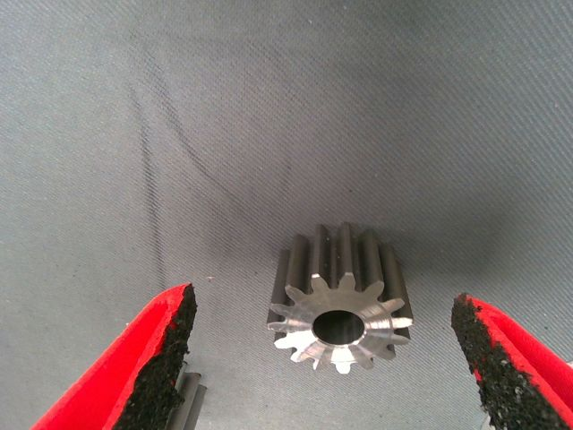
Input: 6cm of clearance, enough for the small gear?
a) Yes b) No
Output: a)
